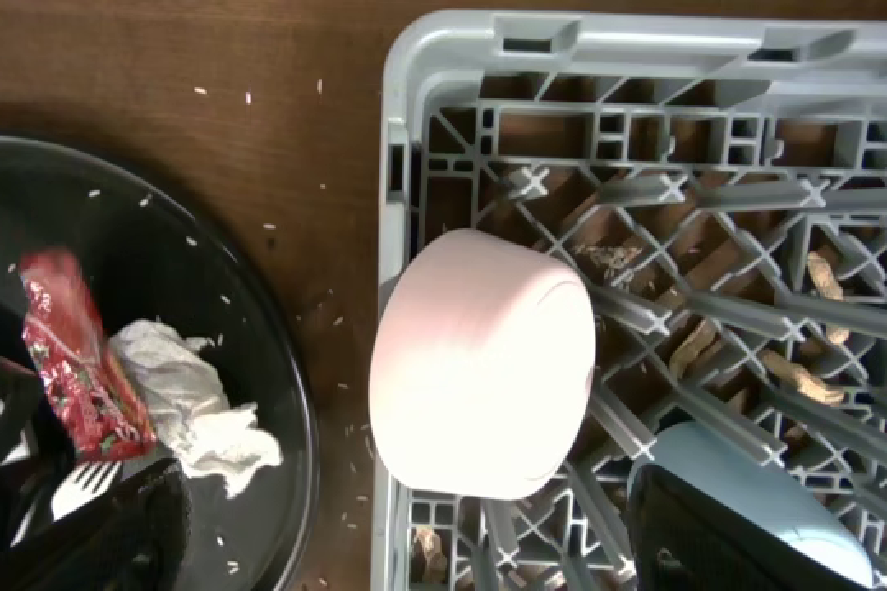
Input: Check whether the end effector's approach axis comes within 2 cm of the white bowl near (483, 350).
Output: No.
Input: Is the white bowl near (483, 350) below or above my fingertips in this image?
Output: Above.
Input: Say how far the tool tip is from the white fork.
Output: 30.9 cm.
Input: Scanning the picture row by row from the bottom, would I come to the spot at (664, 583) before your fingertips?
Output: Yes.
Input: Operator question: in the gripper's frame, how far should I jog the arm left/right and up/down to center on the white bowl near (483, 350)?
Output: Right: 2.8 cm, down: 2.4 cm.
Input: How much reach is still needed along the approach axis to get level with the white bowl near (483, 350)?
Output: 8.9 cm.
